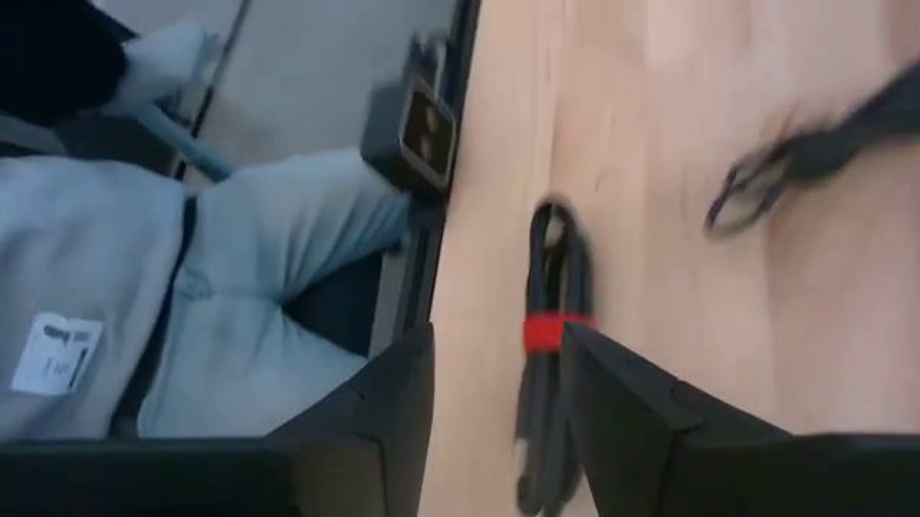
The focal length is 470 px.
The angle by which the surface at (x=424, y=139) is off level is 84 degrees.
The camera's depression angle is 57 degrees.
